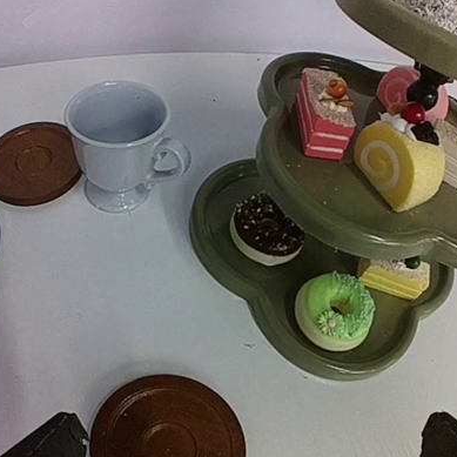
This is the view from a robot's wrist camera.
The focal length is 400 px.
Q: Panning a tight window horizontally from the white mug @ 116,119 toward the pink cake @ 326,115: is that a pan to the left or right?
A: right
Q: If the camera pans left, will the brown coaster @ 29,166 drift toward the middle of the frame?
A: yes
Q: In a 1x2 grid whose cells are indexed by decreasing x, which cell contains the white mug @ 116,119, column 0 or column 1?
A: column 1
Q: To slide the pink cake @ 326,115 toward the centre of the photo, which side of it should you push on, left or right?
A: right
Q: If the brown coaster @ 29,166 were pushed to the right in the image, would it end up nearer the photo's centre?
A: yes
